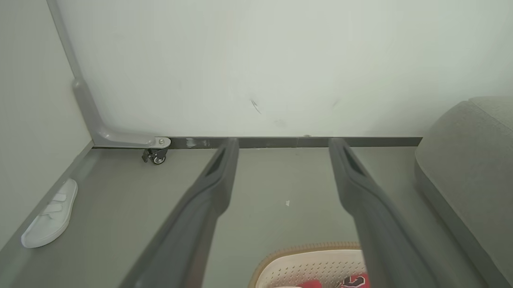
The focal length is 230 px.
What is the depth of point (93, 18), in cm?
50.3
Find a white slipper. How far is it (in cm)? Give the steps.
Location: (49, 224)
Edges: (44, 209), (66, 227)
Apparent span = √((66 - 44)² + (227 - 209)²) = 28 px
Physical span ≈ 6.1 cm
Distance = focal length × physical span / apparent span = 230 × 6.1 / 28 = 50.1 cm
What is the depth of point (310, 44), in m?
0.620
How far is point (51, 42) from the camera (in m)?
0.463
